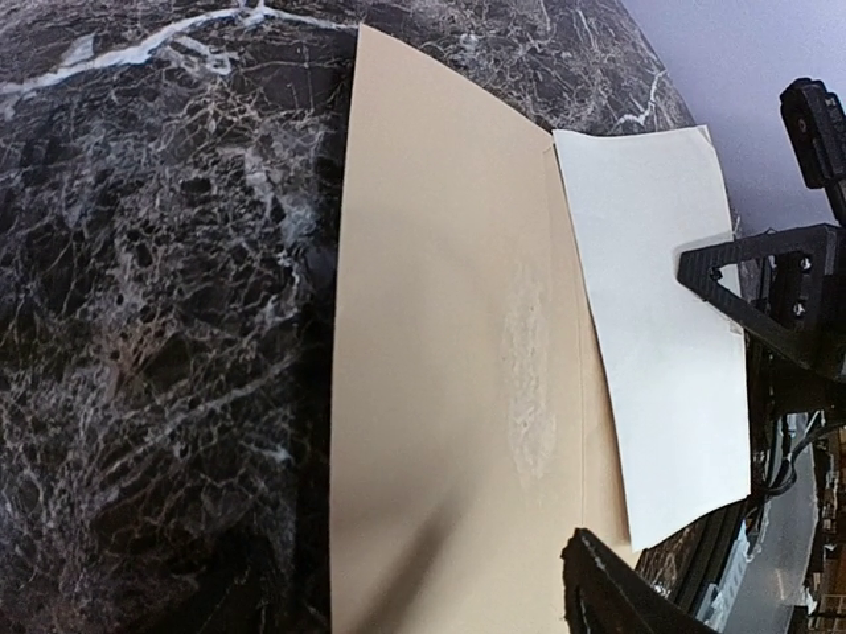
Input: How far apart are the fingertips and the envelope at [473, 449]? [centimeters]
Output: The distance from the fingertips to the envelope at [473, 449] is 4.5 cm.
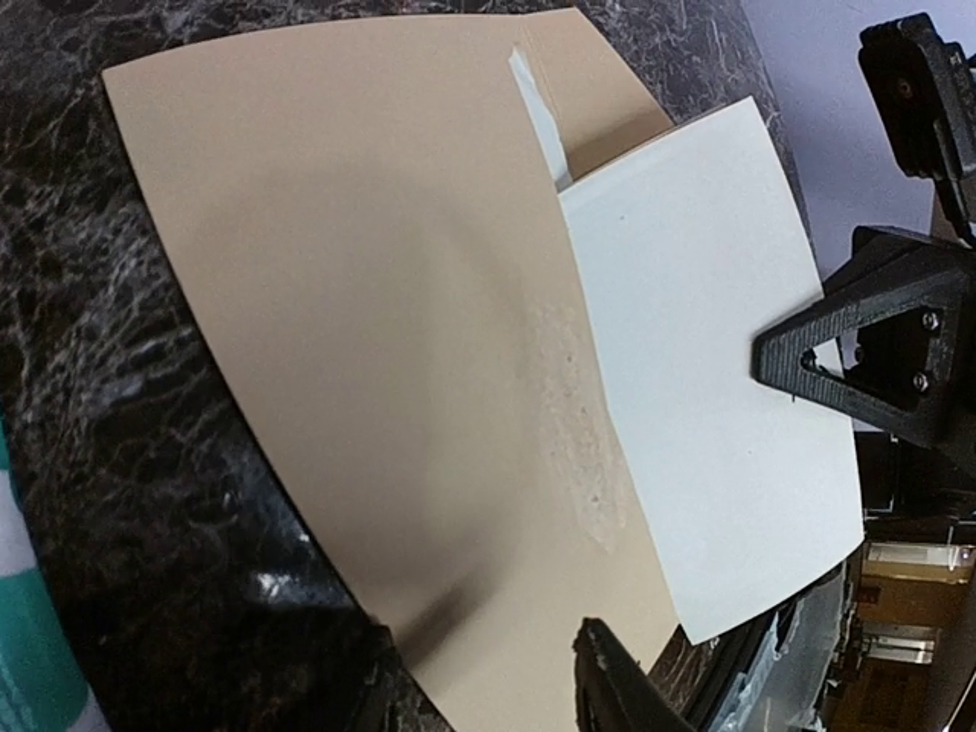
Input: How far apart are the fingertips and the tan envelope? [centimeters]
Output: The distance from the fingertips to the tan envelope is 9.0 cm.
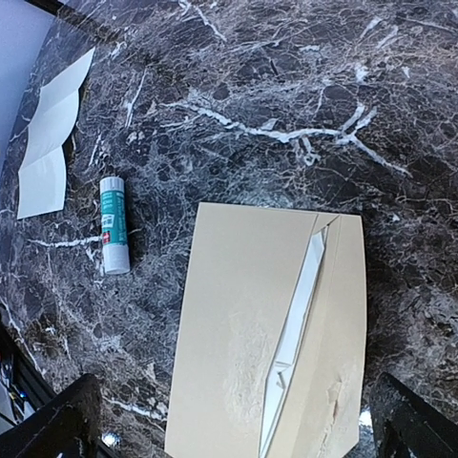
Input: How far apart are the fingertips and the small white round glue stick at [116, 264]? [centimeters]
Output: The distance from the fingertips to the small white round glue stick is 20.5 cm.
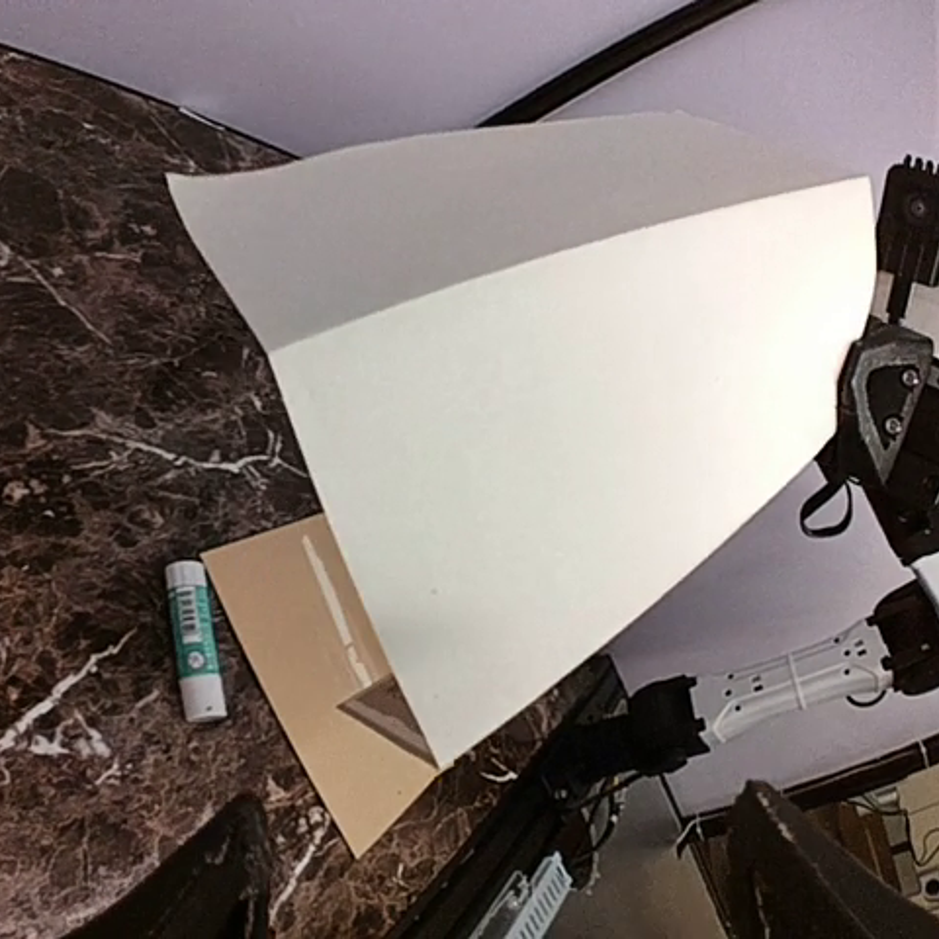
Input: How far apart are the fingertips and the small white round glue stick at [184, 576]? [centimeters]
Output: The distance from the fingertips to the small white round glue stick is 30.5 cm.
